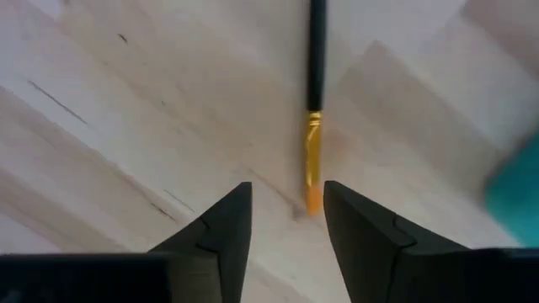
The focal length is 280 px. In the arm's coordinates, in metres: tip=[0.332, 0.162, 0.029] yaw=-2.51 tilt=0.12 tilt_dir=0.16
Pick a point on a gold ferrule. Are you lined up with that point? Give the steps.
Gold ferrule: at (315, 114)
Going straight down, the gripper lands at: (295, 164)
Offset right in the picture ≈ 0.009 m
Offset up in the picture ≈ 0.027 m
Picture right, in the arm's axes = (cos(yaw), sin(yaw)) = (cos(-2.51), sin(-2.51)) = (-0.807, -0.590)
Picture up, in the arm's axes = (-sin(yaw), cos(yaw)) = (0.590, -0.807)
Move = offset right × picture right + offset up × picture up = 0.009 × (-0.807, -0.590) + 0.027 × (0.590, -0.807) = (0.009, -0.027) m
New position = tip + move = (0.332, 0.162) + (0.009, -0.027) = (0.341, 0.135) m
Length of the move = √(0.009² + (-0.027)²) = 0.028 m
Lined up (within 0.02 m)? 0.028 ≥ 0.02, so no
